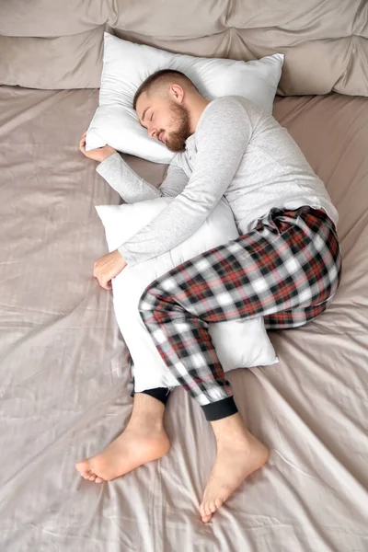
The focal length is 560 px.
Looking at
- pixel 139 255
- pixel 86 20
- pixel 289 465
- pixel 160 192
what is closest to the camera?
pixel 289 465

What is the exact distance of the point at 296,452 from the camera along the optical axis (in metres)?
1.06

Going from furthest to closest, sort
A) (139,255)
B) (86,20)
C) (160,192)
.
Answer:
1. (86,20)
2. (160,192)
3. (139,255)

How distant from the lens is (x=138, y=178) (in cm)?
153

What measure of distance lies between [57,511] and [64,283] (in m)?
0.55

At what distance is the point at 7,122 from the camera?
1780mm

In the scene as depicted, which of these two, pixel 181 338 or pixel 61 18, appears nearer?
pixel 181 338

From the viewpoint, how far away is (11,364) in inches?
47.9

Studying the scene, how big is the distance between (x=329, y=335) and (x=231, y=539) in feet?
1.63

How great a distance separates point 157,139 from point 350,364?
0.79 meters

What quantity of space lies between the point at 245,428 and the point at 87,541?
35 cm

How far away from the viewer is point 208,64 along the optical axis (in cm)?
169

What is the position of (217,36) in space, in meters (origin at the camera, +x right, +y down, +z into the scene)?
(0.11, -0.76, 1.78)

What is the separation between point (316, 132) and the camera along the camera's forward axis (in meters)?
1.72

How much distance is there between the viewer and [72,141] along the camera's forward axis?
173 cm

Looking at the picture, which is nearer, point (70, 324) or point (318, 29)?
point (70, 324)

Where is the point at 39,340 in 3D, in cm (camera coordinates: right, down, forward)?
(-33, 15, 126)

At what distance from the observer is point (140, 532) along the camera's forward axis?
0.97m

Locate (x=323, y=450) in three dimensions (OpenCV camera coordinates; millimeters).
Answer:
(261, 326, 1047)

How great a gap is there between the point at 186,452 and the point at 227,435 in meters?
0.09

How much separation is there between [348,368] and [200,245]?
422 mm

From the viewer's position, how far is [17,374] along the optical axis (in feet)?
3.94
